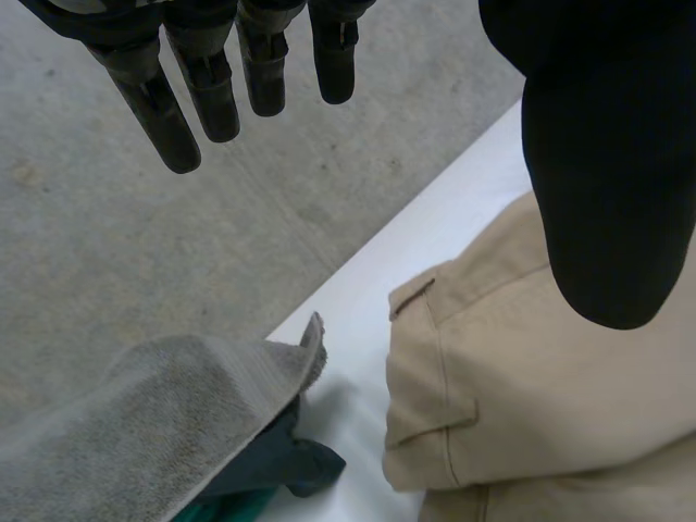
Prompt: What's the depth of point <518, 162> in this frame? Give it in mm. Answer in JSON.
Response: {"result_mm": 588}

Prompt: What's the depth of point <251, 457> in this frame? Give it in mm. Answer in JSON.
Response: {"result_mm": 288}

Prompt: What's the depth of point <114, 113> in this frame? Give it in mm. Answer in JSON.
Response: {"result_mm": 613}

